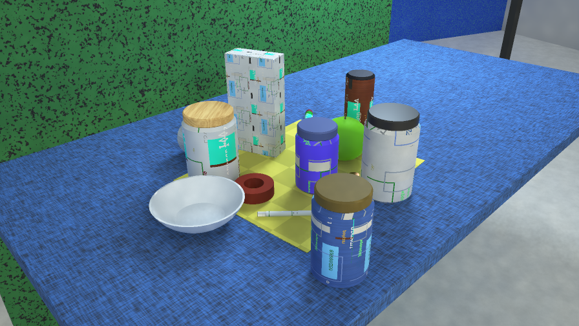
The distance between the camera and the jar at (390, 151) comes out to 66.0 cm.
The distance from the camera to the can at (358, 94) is 83.6 cm.
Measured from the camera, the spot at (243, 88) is 80.6 cm away.
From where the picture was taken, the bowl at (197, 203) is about 70.7 cm away.
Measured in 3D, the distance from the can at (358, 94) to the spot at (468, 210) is 28.1 cm.
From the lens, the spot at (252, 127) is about 83.5 cm away.
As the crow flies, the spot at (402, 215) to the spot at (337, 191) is 21.2 cm.
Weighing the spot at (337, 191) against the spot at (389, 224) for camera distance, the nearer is the spot at (337, 191).
